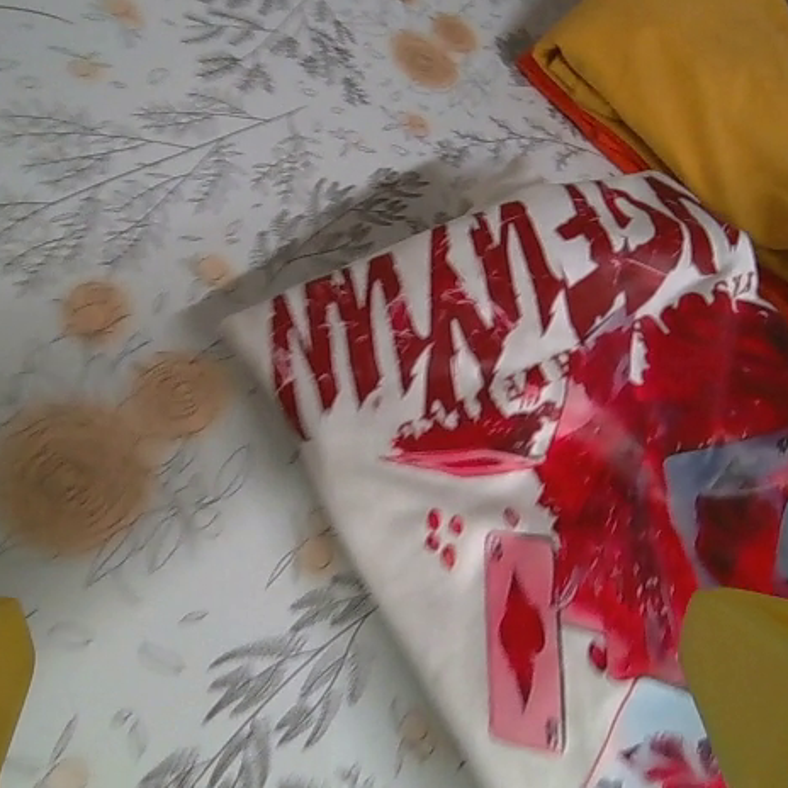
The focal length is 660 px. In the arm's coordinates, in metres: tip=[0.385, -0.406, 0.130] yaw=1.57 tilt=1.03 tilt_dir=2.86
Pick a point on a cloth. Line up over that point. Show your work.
Cloth: at (698, 70)
Spot straight below the gripper: (193, 686)
Gap right in the picture ≈ 0.237 m
Gap up in the picture ≈ 0.314 m
Picture right, in the arm's axes = (cos(yaw), sin(yaw)) = (cos(1.57), sin(1.57)) = (0.001, 1.000)
Picture up, in the arm's axes = (-sin(yaw), cos(yaw)) = (-1.000, 0.001)
Move = gap right * picture right + gap up * picture up = 0.237 * (0.001, 1.000) + 0.314 * (-1.000, 0.001) = (-0.314, 0.237) m
New position = tip + move = (0.385, -0.406) + (-0.314, 0.237) = (0.071, -0.169) m
Distance to move = sqrt((-0.314)^2 + 0.237^2) = 0.393 m
Lined up already (within 0.02 m)? 0.393 >= 0.02, so no
